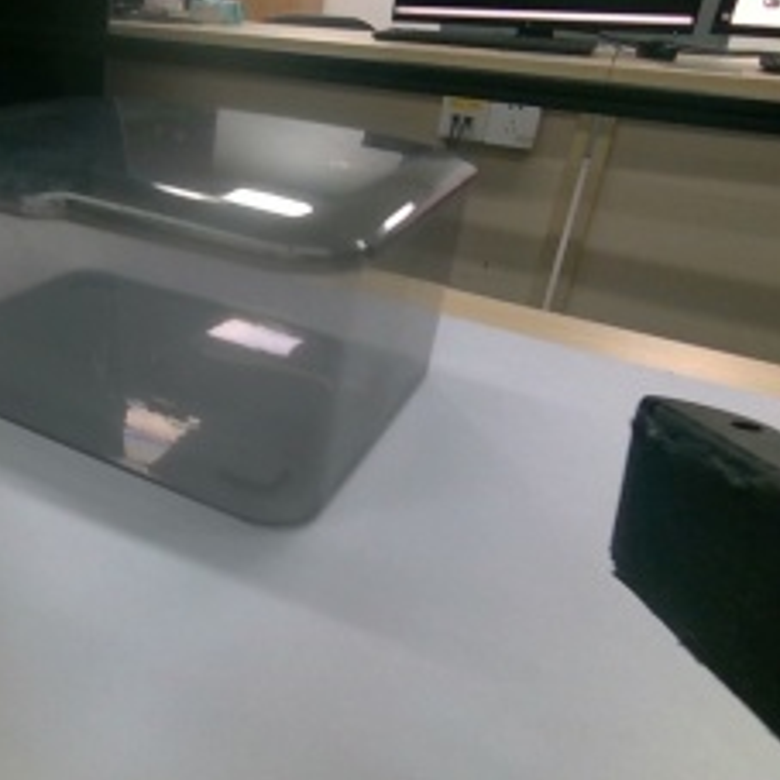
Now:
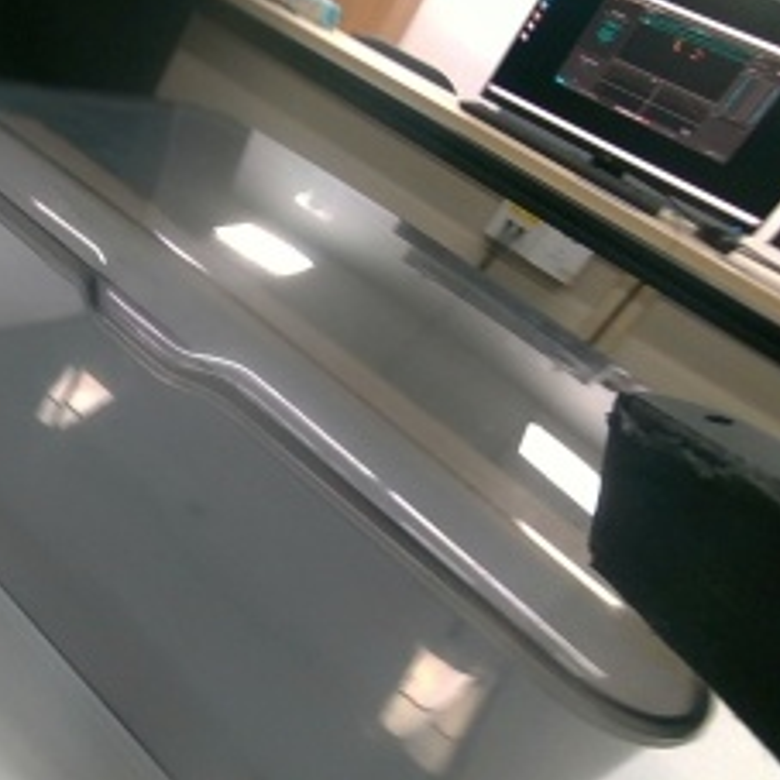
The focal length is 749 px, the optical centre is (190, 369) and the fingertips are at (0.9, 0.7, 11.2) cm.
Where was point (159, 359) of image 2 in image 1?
[32, 217]
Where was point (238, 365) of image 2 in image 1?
[65, 193]
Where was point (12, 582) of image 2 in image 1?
[35, 425]
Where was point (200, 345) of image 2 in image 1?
[46, 194]
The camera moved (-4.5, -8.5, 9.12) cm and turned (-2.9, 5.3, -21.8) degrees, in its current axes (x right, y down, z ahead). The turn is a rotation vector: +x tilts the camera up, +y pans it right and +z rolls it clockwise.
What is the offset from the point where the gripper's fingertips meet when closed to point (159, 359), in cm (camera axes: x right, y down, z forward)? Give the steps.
In image 1: (32, 217)
Lens distortion: small
Corrected for the turn = (32, 217) rotated by (2.9, -5.3, 21.8) degrees = (35, 111)
Parallax in y = 111 - 359 = -248 px
Pixels from centre = 111 - 369 = -258 px
Depth = (focal length · move down - pixels from centre · move ahead) / parallax = (749 · (-8.5) - (-258) · 9.12) / (-248) = (-6366.5 - (-2352.96)) / (-248) = -4013.54 / (-248) = 16.2 cm
Right of the camera = (x - centre x) · depth / focal length = (159 - 190) · 16.2 / 749 = -0.7 cm
Down from the camera = (y - centre y) · depth / focal length = (359 - 369) · 16.2 / 749 = -0.2 cm
Offset = (right, down, depth) - fingertips = (-0.7, -0.2, 16.2) - (0.9, 0.7, 11.2) = (-1.6, -0.9, 5.0) cm
Between the fingers? no
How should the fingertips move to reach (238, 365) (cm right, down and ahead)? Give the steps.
In image 1: (65, 193)
Lens distortion: small
Corrected for the turn = (65, 193) rotated by (2.9, -5.3, 21.8) degrees = (76, 102)
Parallax in y = 102 - 365 = -263 px
Pixels from centre = 102 - 369 = -267 px
Depth = (focal length · move down - pixels from centre · move ahead) / parallax = (749 · (-8.5) - (-267) · 9.12) / (-263) = (-6366.5 - (-2435.04)) / (-263) = -3931.46 / (-263) = 14.9 cm
Right of the camera = (x - centre x) · depth / focal length = (238 - 190) · 14.9 / 749 = 1.0 cm
Down from the camera = (y - centre y) · depth / focal length = (365 - 369) · 14.9 / 749 = -0.1 cm
Offset = (right, down, depth) - fingertips = (1.0, -0.1, 14.9) - (0.9, 0.7, 11.2) = (0.1, -0.8, 3.7) cm
Between the fingers? no
